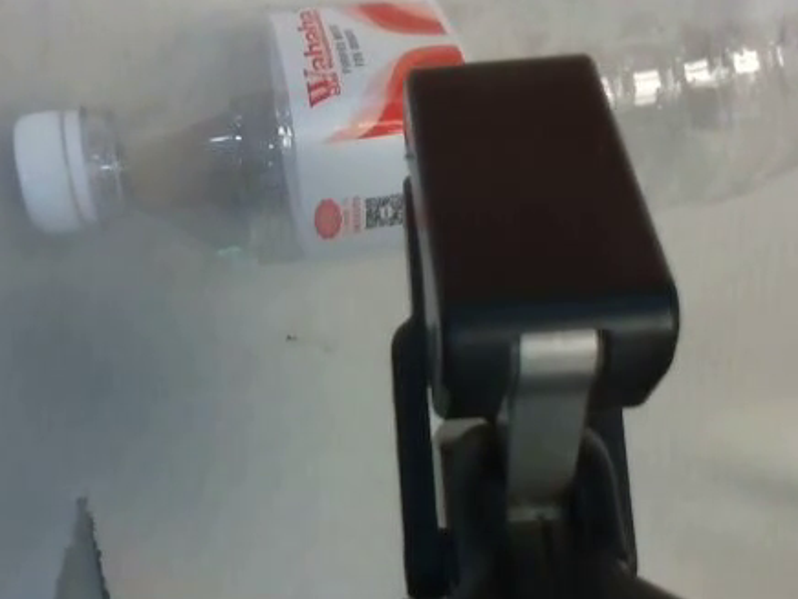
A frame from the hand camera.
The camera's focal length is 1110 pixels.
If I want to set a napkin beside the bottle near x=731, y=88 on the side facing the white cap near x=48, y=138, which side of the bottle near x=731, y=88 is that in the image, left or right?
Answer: Left.
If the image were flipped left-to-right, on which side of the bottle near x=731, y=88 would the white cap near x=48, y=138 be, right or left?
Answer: Right.
